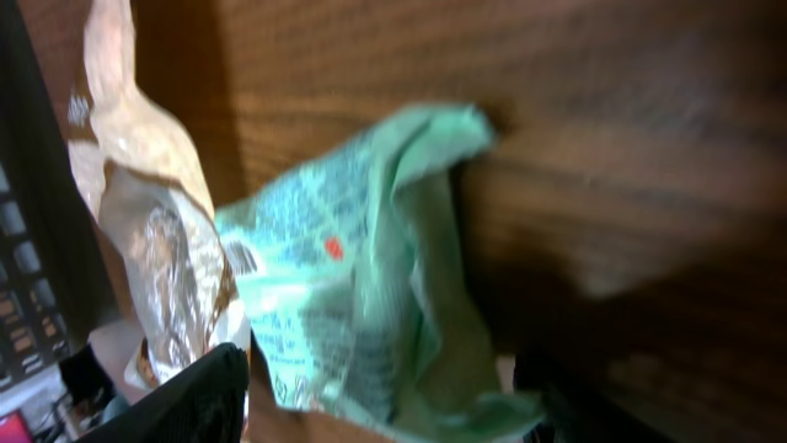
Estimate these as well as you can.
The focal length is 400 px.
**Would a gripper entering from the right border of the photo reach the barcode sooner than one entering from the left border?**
No

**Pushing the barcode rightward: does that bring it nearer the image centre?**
Yes

